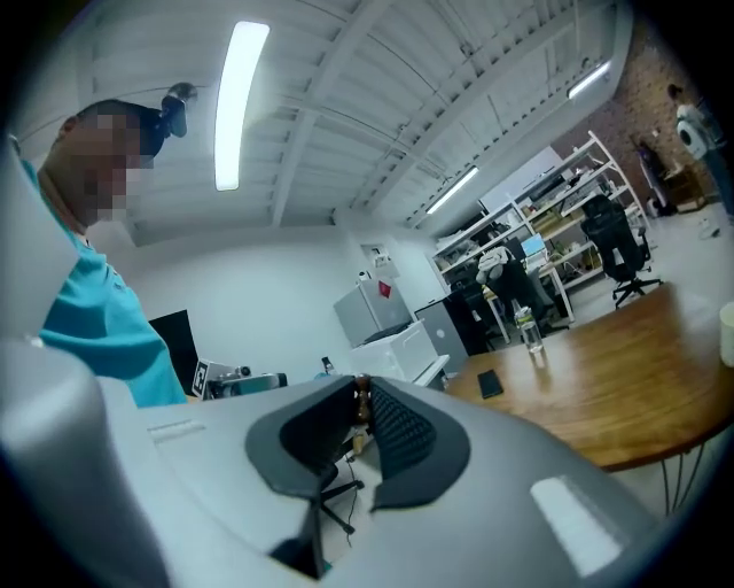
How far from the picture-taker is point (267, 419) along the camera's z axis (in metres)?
0.052

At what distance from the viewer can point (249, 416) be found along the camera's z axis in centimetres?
5.1

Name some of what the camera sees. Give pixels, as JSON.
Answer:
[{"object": "spoon", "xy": [361, 399]}]
